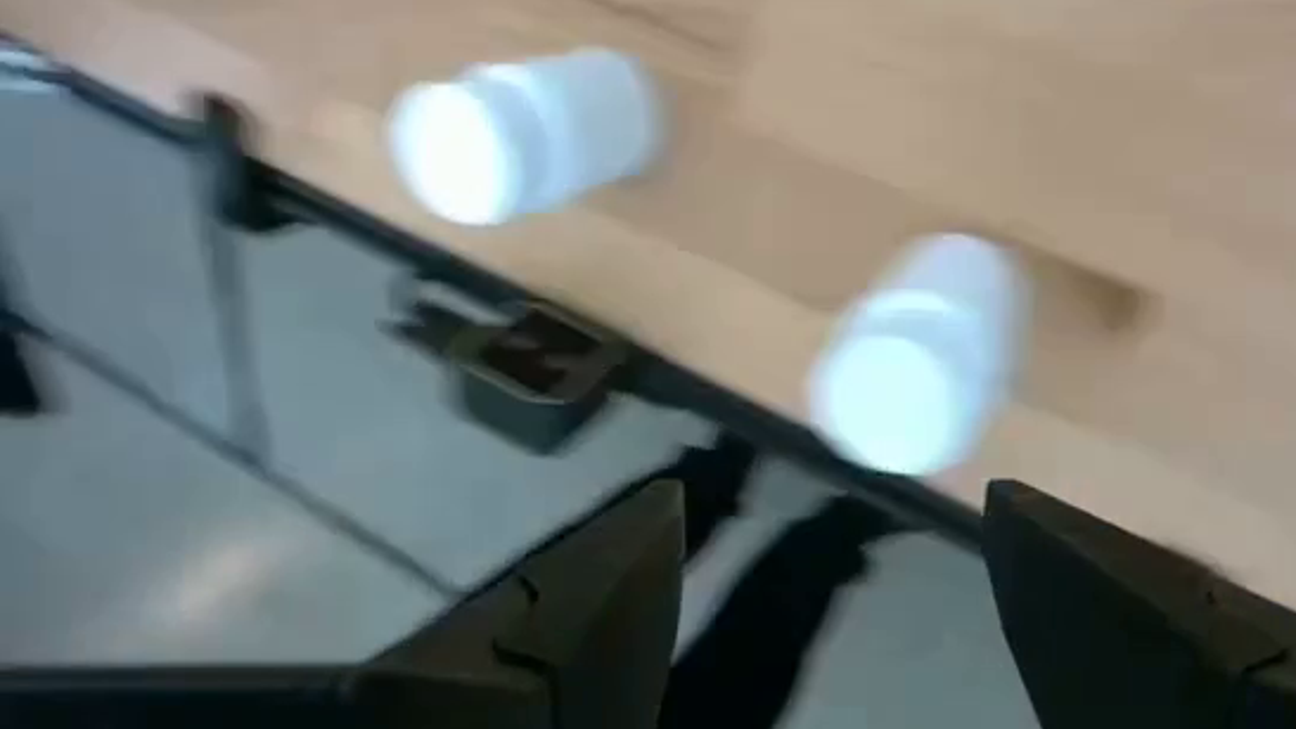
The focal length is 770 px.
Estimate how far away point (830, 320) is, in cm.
25.9
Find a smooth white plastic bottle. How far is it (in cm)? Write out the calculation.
Position in the image: (908, 386)
Opposite edges: (855, 302), (998, 404)
Apparent size = √((998 − 855)² + (404 − 302)²) = 176 px
True size ≈ 4.2 cm
Distance from the camera = focal length × true size / apparent size = 770 × 4.2 / 176 = 18.4 cm
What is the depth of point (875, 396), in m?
0.180
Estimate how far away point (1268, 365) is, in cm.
20.6
